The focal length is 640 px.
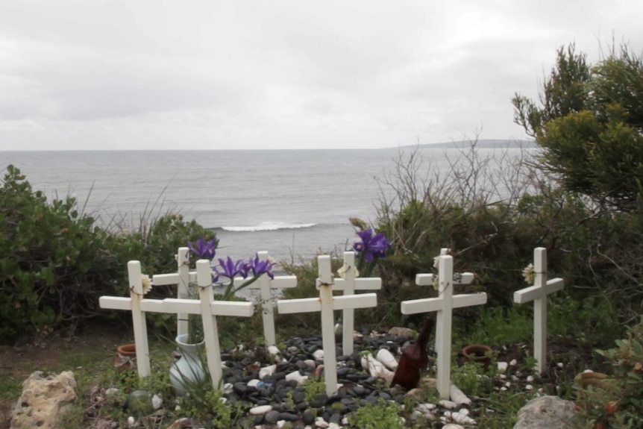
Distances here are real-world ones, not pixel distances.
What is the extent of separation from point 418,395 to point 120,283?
3.46 metres

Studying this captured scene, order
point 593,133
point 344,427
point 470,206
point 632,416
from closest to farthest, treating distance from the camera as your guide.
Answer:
point 632,416, point 344,427, point 593,133, point 470,206

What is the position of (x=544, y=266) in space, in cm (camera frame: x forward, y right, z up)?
(446, 156, -36)

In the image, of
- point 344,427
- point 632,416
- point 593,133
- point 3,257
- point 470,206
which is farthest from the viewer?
point 470,206

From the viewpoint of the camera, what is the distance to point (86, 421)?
376 centimetres

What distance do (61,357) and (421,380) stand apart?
127 inches

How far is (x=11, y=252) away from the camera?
564cm

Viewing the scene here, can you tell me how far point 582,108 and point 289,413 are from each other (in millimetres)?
3932

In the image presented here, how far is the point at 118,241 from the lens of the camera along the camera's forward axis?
21.0ft

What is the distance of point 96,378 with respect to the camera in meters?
4.69

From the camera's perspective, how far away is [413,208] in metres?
7.09

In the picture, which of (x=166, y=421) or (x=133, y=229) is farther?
(x=133, y=229)

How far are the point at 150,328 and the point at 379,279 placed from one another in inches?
107

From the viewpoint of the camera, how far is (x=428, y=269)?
6219 millimetres

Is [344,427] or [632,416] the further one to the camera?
[344,427]

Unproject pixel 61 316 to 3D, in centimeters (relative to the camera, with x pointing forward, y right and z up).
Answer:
(582, -237, -93)

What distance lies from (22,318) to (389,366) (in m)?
3.38

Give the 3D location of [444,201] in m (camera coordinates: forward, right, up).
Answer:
(7.21, 1.39, 0.15)

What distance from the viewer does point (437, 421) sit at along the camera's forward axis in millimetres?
3611

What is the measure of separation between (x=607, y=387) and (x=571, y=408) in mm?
391

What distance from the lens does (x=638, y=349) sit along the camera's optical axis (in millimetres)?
2770

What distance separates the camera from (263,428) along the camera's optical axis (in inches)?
138
